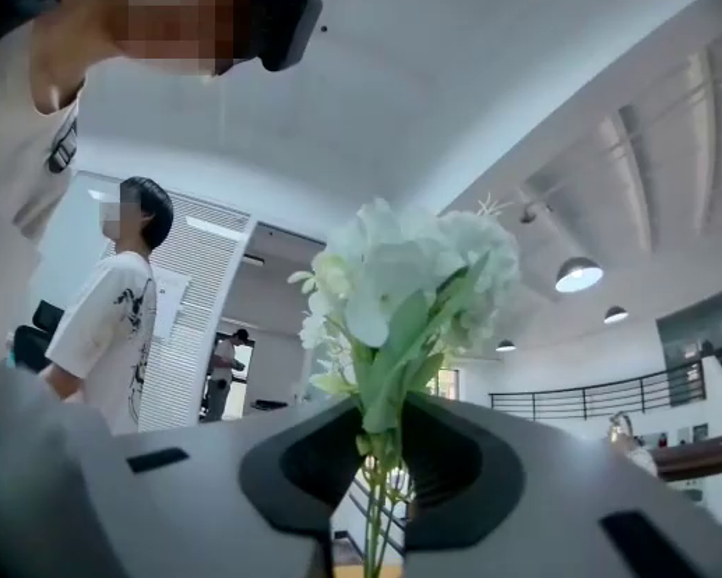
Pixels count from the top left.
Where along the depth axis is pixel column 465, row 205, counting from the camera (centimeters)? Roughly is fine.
100 centimeters
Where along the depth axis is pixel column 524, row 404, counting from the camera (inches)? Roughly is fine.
162 inches
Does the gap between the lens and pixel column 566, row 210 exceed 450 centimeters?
No
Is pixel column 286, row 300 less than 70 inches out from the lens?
No
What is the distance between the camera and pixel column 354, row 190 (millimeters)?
2130 millimeters
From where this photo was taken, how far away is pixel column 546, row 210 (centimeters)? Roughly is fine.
184 centimeters
